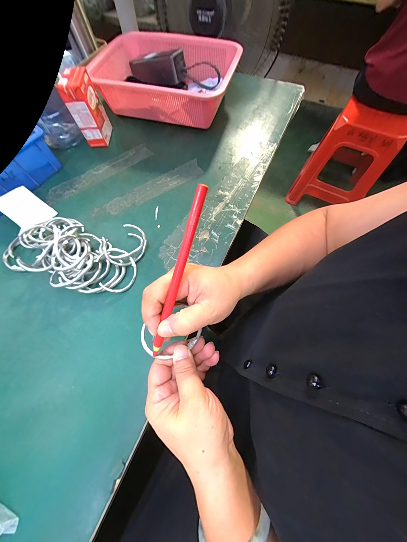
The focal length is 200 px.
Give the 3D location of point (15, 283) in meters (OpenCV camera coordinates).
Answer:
(-0.297, 0.020, 0.312)

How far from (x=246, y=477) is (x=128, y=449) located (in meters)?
0.133

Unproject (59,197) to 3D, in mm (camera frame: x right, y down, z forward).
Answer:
(-277, -142, 380)

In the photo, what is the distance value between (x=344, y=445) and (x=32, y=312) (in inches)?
15.20

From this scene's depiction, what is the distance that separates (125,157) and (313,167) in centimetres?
107.7

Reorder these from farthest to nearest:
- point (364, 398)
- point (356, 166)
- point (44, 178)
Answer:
point (356, 166) > point (44, 178) > point (364, 398)

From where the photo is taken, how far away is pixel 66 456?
0.224m

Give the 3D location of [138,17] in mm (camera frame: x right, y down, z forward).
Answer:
(-387, -1506, 1169)

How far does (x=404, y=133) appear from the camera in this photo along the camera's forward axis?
0.838 meters

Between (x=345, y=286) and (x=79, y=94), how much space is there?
1.642 feet

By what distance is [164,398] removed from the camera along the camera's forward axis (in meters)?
0.181

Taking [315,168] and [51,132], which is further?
[315,168]

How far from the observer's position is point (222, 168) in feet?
1.310

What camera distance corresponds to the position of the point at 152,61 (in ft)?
1.436

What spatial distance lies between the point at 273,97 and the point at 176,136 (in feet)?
0.871

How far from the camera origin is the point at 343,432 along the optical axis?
124 millimetres

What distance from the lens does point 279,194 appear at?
132.7 centimetres

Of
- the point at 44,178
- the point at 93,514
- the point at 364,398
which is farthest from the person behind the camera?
the point at 44,178

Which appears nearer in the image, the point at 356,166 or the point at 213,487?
the point at 213,487

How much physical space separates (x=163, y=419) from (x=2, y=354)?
26.2 cm

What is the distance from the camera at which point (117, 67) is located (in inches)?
18.28

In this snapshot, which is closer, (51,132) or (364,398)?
(364,398)

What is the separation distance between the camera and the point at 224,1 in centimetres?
45.2
